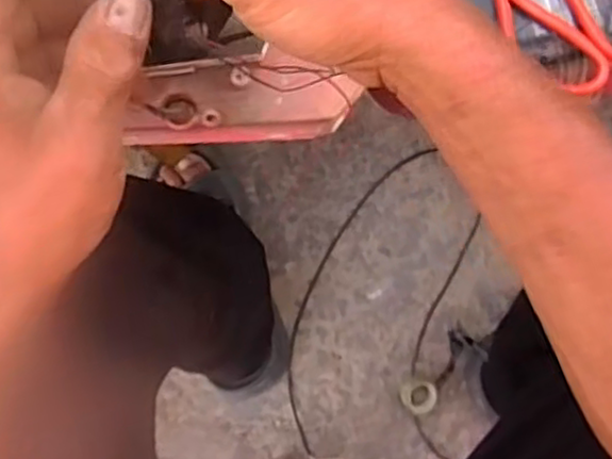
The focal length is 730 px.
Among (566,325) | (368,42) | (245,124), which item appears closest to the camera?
(368,42)

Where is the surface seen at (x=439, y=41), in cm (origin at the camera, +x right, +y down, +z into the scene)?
(4.6, -6.6, 24.5)

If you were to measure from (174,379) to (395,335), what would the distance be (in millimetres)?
254

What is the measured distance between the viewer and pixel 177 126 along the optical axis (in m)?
0.52

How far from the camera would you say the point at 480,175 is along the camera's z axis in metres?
0.28

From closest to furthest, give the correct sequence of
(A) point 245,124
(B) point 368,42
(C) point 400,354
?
(B) point 368,42, (A) point 245,124, (C) point 400,354

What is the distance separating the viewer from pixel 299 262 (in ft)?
2.85

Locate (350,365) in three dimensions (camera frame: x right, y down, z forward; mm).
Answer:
(54, 150, 858)

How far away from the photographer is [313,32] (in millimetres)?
249

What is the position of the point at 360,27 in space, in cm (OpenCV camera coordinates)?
(1.9, -7.1, 24.9)

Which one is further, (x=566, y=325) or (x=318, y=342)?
(x=318, y=342)

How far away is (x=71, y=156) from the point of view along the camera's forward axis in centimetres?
26.4

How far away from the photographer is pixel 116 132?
0.27 m

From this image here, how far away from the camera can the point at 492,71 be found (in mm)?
247

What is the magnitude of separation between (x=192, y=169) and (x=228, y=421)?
283 millimetres

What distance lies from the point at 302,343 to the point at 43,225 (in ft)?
2.00

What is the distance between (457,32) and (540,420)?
23.3cm

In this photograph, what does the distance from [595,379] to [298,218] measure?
60.9 centimetres

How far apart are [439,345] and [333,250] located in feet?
0.53

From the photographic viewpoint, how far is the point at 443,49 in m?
0.25

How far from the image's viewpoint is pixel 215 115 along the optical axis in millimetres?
522

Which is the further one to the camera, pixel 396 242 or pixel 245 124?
pixel 396 242
